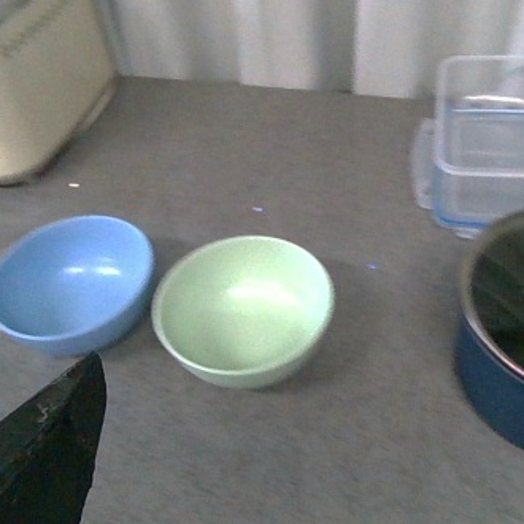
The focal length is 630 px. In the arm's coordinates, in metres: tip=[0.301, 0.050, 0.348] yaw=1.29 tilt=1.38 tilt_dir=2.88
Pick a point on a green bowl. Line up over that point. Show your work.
Green bowl: at (243, 308)
Going straight down, the gripper lands: below the image
Offset right in the image: about -0.086 m
Offset up in the image: about 0.290 m
Image right, in the arm's axes = (cos(yaw), sin(yaw)) = (cos(1.29), sin(1.29)) = (0.277, 0.961)
Image up, in the arm's axes = (-sin(yaw), cos(yaw)) = (-0.961, 0.277)
Move = offset right * image right + offset up * image up = -0.086 * (0.277, 0.961) + 0.290 * (-0.961, 0.277) = (-0.303, -0.002) m
New position = tip + move = (0.301, 0.050) + (-0.303, -0.002) = (-0.002, 0.048) m
Length of the move = sqrt((-0.303)^2 + (-0.002)^2) = 0.303 m
Lined up before the move (within 0.02 m)? 0.303 >= 0.02, so no
